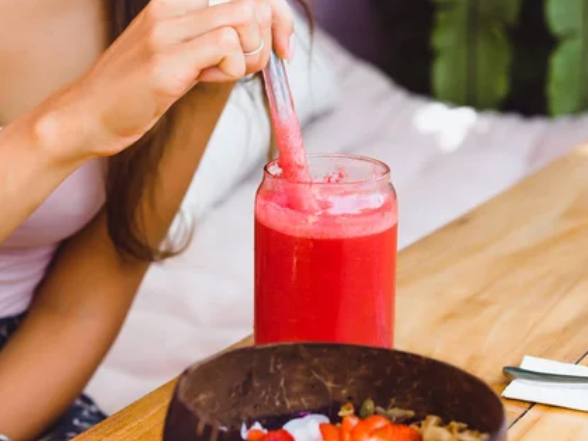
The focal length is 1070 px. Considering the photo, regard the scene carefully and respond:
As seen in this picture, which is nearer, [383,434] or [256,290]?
[383,434]

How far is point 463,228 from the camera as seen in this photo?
126 centimetres

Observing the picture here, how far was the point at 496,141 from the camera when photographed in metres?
2.55

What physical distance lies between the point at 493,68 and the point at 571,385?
8.47 ft

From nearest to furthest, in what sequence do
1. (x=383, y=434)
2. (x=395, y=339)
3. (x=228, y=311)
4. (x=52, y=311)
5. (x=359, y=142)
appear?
(x=383, y=434), (x=395, y=339), (x=52, y=311), (x=228, y=311), (x=359, y=142)

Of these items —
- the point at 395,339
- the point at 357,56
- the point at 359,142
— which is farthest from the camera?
the point at 357,56

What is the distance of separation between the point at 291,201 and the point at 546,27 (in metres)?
2.66

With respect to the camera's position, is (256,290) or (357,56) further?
(357,56)

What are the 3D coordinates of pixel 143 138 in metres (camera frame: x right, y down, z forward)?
(-0.16, -0.09, 1.17)

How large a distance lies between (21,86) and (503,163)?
141 centimetres

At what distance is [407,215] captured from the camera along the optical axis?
79.1 inches

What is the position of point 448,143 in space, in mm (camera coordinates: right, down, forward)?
(356, -176, 2488)

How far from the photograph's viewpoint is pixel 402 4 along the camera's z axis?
3.45 m

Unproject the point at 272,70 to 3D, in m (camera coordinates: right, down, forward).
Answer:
(-0.02, -0.12, 0.84)

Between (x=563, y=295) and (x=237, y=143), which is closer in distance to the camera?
(x=563, y=295)

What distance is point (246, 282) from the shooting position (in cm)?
176

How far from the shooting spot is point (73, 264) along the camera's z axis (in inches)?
50.0

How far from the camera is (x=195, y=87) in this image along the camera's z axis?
1193mm

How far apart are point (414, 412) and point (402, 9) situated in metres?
2.90

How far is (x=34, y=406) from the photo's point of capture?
117cm

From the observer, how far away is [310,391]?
0.68 metres

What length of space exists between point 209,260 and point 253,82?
559 mm

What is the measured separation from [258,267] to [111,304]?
18.7 inches
